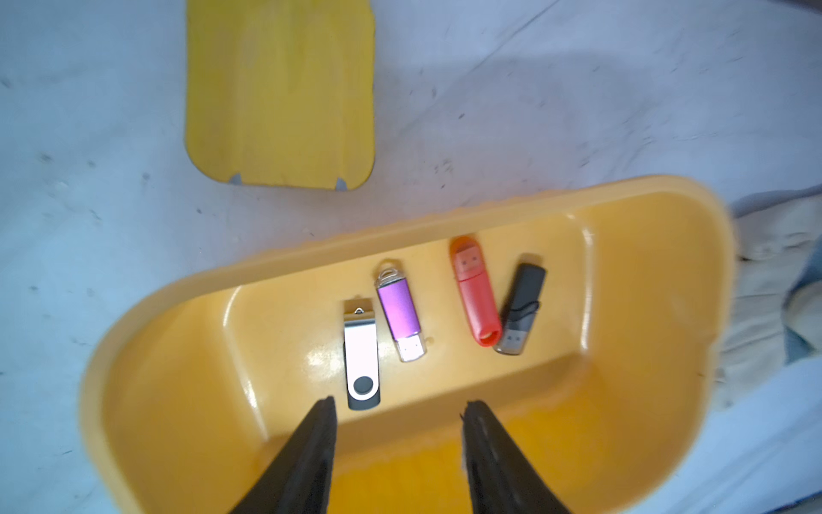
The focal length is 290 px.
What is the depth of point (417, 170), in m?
0.15
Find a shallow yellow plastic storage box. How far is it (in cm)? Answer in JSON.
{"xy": [212, 368], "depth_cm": 14.2}
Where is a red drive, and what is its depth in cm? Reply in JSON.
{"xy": [466, 254], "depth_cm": 15.7}
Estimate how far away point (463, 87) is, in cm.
14.1
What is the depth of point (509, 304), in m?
0.17
